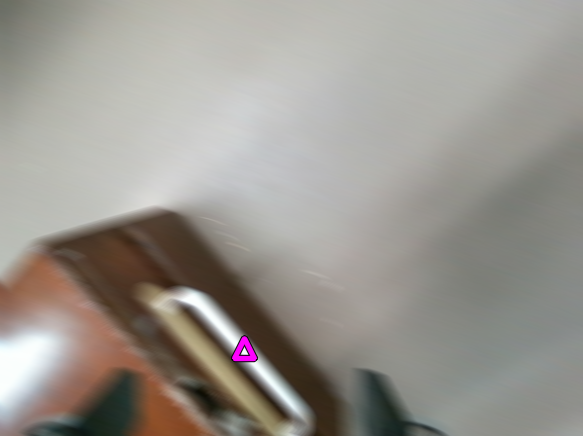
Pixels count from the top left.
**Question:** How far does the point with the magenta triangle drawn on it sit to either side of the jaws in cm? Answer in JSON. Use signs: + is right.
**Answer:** {"right_cm": -1.5}

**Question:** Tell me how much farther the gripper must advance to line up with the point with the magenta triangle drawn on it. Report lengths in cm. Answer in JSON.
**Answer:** {"estimate_cm": 15.0}

